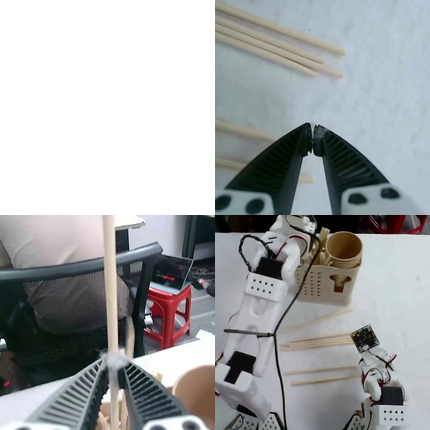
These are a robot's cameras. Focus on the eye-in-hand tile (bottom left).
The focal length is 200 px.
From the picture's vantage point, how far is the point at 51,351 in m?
0.634

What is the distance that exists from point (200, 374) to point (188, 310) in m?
1.167

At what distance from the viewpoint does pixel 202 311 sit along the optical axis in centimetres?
152.0

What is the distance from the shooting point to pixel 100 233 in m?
0.507

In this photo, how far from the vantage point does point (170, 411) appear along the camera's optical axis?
0.081 metres

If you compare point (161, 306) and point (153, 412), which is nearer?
point (153, 412)

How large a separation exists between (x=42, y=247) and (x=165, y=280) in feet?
2.895

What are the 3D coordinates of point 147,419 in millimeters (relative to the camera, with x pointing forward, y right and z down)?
(79, 16, 38)

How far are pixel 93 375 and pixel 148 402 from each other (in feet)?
0.108

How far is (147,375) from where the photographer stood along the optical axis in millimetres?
103

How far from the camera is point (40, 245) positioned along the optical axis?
18.61 inches

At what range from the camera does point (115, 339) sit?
0.125 meters

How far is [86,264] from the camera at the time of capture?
0.443m

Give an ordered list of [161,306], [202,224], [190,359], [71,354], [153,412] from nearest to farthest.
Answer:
[153,412]
[190,359]
[71,354]
[161,306]
[202,224]

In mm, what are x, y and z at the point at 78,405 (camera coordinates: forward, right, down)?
(87, -12, 35)

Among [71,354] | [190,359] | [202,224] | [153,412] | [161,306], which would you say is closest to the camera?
[153,412]

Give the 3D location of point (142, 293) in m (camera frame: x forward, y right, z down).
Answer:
(0.569, 0.100, -0.083)

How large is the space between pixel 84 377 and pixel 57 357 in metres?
0.563

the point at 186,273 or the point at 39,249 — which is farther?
the point at 186,273

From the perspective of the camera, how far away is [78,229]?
481 millimetres

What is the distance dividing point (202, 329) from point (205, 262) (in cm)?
101.5

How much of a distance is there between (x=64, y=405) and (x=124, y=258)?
409 mm

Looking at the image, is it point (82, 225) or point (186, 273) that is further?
point (186, 273)
